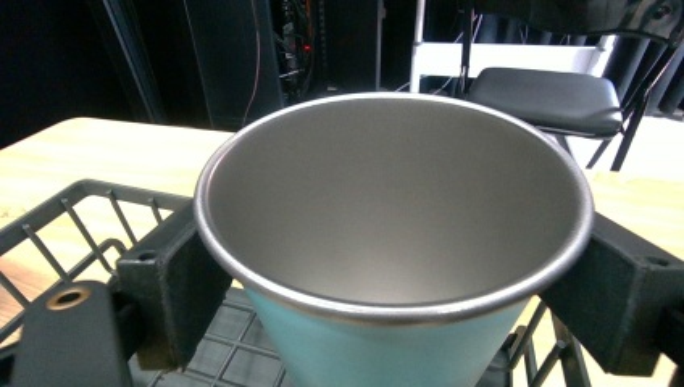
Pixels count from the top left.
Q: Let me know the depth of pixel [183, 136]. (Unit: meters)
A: 0.453 m
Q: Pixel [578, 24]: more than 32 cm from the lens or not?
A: Yes
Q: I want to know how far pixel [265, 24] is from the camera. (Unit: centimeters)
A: 126.6 cm
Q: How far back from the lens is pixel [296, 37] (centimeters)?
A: 169.3 cm
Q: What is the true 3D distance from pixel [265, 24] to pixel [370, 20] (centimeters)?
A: 43.1 cm
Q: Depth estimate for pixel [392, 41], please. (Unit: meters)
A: 1.774 m
